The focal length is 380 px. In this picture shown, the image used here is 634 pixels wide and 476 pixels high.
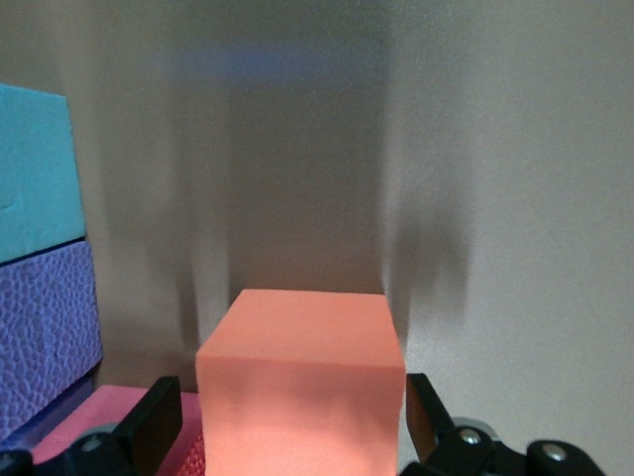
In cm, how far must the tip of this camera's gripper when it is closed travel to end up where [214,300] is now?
4.9

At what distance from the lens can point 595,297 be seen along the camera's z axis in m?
0.159

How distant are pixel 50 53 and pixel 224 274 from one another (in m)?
0.115

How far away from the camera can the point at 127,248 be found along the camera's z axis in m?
0.170

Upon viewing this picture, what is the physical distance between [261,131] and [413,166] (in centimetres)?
6.3

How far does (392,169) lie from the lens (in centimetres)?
15.4

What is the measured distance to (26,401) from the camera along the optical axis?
0.139 m

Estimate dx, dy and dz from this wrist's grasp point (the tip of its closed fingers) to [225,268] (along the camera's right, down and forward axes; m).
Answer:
(-0.031, -0.047, 0.005)

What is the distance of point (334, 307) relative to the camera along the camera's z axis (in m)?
0.150

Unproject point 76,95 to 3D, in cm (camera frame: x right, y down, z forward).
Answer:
(-10.1, -6.0, 15.7)

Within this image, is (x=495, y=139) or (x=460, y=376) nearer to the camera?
(x=495, y=139)

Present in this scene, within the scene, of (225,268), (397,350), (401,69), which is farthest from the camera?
(225,268)

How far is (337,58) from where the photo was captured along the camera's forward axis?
14.7 centimetres

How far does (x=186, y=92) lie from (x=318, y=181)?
6.4 cm

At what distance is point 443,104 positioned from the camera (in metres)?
0.148

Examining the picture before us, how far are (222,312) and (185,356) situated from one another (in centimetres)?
2.9

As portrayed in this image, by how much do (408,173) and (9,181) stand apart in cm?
14.4

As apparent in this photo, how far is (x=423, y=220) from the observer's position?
6.20 inches

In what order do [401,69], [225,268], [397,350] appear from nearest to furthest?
1. [397,350]
2. [401,69]
3. [225,268]

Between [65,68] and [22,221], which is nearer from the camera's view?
[22,221]

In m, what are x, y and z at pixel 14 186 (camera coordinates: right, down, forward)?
(-0.106, -0.018, 0.132)

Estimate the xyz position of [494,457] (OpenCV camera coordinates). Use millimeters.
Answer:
(45, 56, 98)

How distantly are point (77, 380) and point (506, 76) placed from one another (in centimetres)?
22.5

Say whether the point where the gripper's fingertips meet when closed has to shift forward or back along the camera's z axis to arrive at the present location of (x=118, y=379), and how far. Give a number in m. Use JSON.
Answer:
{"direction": "forward", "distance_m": 0.021}

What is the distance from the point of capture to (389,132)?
0.151 metres

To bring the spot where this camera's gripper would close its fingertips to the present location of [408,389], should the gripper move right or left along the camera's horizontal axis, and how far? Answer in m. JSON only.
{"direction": "right", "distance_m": 0.044}

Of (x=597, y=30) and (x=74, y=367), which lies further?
(x=74, y=367)
